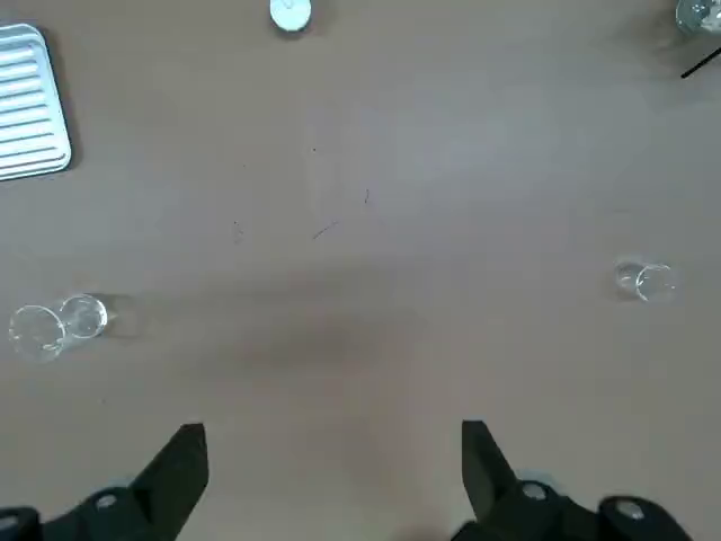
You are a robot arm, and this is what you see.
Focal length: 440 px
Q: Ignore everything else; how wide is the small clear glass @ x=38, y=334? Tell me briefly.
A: For the small clear glass @ x=38, y=334, the width is 75 millimetres.
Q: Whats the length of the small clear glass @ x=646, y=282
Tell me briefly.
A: Physically, the small clear glass @ x=646, y=282 is about 83 millimetres in length.
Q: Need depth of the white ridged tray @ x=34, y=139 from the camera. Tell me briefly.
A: From the viewpoint of this photo, the white ridged tray @ x=34, y=139 is 627 millimetres away.
